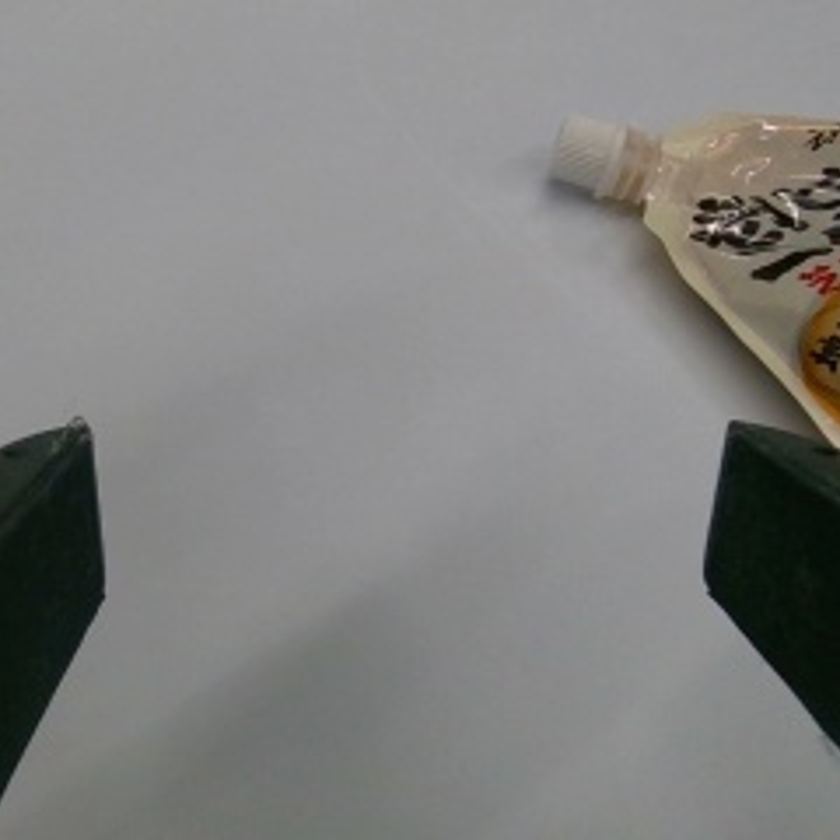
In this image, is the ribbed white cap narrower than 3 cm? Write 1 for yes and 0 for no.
1
